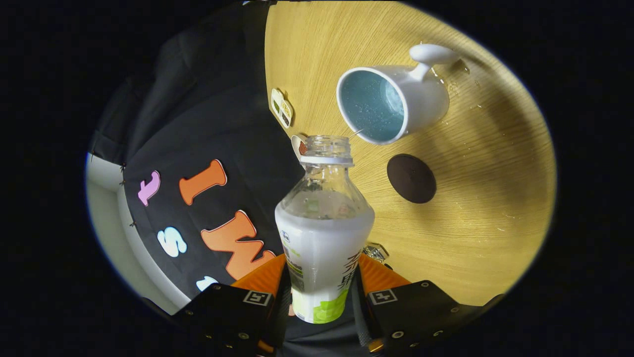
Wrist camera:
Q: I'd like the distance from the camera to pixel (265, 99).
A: 75.9 centimeters
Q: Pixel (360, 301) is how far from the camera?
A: 6.7 centimeters
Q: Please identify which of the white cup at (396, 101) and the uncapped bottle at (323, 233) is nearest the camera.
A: the uncapped bottle
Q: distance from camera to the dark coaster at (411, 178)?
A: 24.9 centimeters
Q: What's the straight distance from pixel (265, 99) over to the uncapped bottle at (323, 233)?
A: 94.7 centimeters
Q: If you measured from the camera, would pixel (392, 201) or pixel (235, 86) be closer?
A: pixel (392, 201)
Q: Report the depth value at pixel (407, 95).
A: 8.4 centimeters
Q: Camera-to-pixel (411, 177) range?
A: 24.7 centimeters
